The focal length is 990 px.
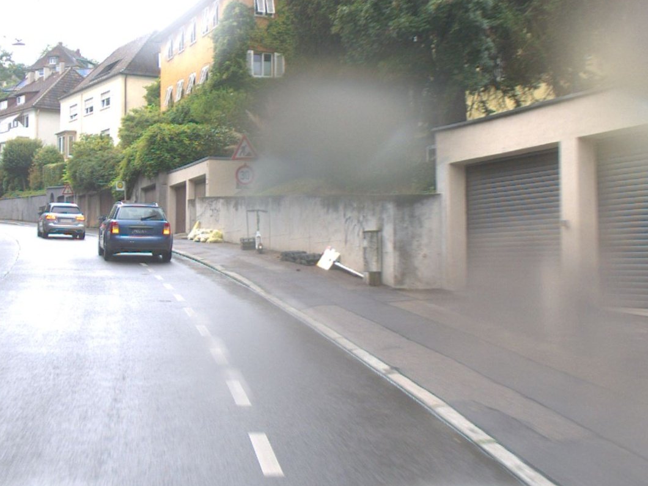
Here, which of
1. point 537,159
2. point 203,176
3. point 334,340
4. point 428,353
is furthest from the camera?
point 203,176

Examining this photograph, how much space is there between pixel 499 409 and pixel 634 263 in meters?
6.83

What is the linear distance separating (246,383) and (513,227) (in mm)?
8597

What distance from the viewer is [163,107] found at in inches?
2569

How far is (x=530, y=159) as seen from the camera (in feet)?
52.2

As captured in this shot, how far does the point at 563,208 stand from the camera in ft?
48.1

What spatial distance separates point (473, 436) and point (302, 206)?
712 inches

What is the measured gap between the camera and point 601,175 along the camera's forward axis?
570 inches

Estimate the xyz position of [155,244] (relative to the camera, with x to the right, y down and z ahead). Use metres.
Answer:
(-4.15, 0.06, 24.09)

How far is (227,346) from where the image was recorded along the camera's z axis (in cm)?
1090

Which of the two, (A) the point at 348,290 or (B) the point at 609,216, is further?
(A) the point at 348,290

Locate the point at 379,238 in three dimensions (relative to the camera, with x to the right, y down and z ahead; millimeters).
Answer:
(995, -82, 18127)

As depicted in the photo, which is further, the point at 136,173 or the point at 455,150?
the point at 136,173

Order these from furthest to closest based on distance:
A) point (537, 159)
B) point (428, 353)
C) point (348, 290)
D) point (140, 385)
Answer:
point (348, 290) > point (537, 159) > point (428, 353) > point (140, 385)

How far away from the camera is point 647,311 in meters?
13.0

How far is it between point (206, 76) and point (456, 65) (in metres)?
39.2

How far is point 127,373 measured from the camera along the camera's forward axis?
346 inches

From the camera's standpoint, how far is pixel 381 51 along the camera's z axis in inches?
783

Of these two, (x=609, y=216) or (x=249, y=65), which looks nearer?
(x=609, y=216)

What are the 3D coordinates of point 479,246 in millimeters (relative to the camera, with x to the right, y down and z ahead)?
(2612, 47, 17038)

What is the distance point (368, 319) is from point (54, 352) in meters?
4.63

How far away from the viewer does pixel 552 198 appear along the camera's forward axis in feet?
50.6

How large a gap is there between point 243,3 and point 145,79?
88.2ft
